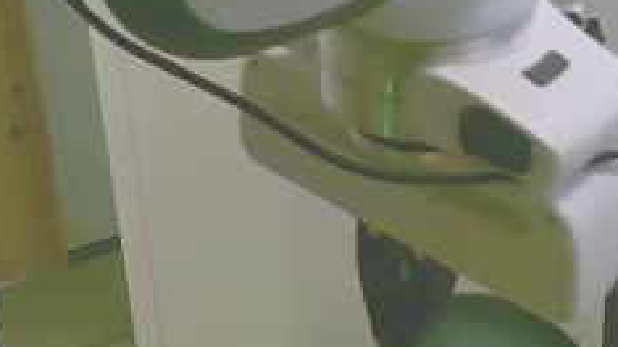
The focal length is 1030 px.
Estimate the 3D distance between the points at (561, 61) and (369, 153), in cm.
9.9
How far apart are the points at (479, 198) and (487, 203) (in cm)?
0.4
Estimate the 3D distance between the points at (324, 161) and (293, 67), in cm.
4.9
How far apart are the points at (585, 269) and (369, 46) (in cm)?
12.4
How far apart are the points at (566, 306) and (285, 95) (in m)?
0.163
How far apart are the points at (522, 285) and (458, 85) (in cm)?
10.2
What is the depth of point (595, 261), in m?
0.413
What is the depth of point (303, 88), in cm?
47.5
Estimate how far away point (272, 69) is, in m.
0.484
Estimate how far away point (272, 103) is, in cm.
49.9
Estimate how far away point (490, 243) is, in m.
0.444
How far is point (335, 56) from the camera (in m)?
0.412
